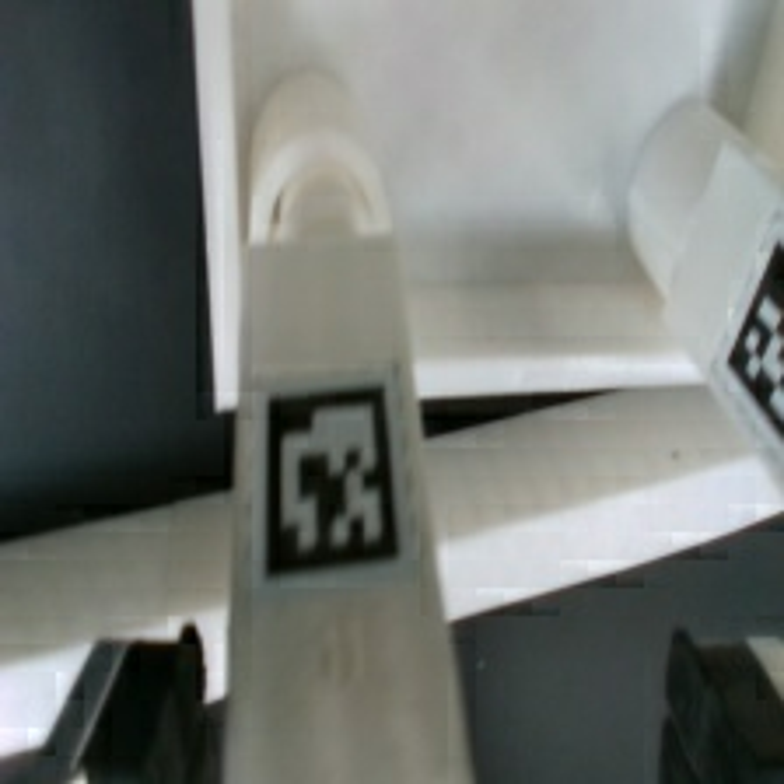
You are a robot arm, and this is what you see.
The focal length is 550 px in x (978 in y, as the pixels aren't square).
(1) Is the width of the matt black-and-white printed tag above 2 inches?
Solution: nope
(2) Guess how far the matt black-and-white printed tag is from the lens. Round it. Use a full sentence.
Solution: Relative to the camera, the matt black-and-white printed tag sits at a depth of 3 inches.
